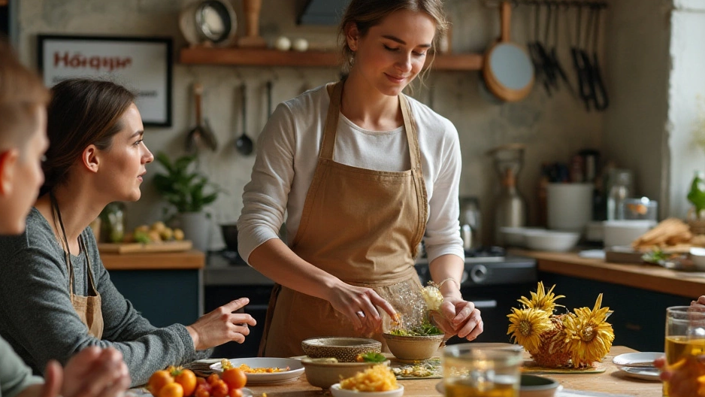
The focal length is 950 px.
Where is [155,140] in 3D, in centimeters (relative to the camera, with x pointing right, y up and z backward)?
(-96, 28, -466)

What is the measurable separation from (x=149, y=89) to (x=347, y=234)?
2.36 m

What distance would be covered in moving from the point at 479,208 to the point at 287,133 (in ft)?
8.44

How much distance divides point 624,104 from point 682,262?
142cm

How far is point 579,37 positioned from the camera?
499cm

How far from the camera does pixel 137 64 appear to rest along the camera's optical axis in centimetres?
460

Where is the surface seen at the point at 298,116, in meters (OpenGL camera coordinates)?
(-0.15, 0.22, -2.54)

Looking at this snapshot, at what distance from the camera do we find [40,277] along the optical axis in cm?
181

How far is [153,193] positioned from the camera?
463cm

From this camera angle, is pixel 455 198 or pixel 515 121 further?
pixel 515 121

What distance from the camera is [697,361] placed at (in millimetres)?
1502

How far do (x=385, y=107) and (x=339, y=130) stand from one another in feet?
0.48

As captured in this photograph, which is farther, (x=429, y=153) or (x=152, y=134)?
(x=152, y=134)

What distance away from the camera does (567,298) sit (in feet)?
13.5

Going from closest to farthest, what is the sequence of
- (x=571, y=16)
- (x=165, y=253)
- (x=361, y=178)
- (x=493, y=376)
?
(x=493, y=376)
(x=361, y=178)
(x=165, y=253)
(x=571, y=16)

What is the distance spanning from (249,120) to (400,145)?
2.21 metres

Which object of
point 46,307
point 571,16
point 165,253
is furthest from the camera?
point 571,16

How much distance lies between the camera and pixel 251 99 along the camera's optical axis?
472 cm

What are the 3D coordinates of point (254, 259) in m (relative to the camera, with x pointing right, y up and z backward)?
(-0.25, -0.16, -2.43)

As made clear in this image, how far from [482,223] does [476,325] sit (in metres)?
2.90

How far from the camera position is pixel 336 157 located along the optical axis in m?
2.56

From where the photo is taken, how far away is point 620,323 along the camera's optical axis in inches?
148

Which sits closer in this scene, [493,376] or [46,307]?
[493,376]
